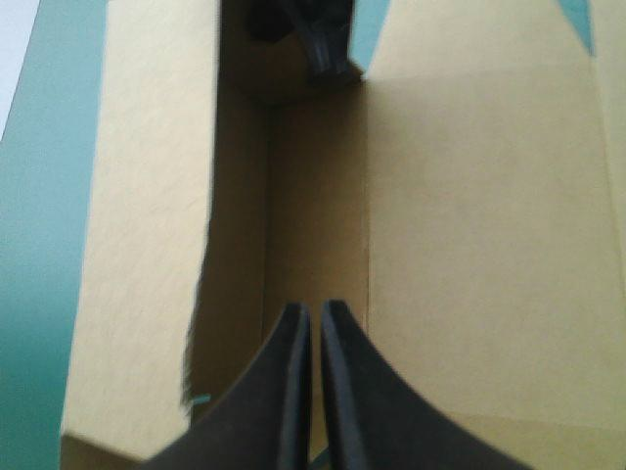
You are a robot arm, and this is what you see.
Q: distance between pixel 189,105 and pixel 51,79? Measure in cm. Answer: 45.6 cm
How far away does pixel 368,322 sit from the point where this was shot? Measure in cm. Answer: 40.0 cm
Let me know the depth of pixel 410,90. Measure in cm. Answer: 43.6 cm
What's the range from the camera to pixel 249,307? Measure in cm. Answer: 44.2 cm
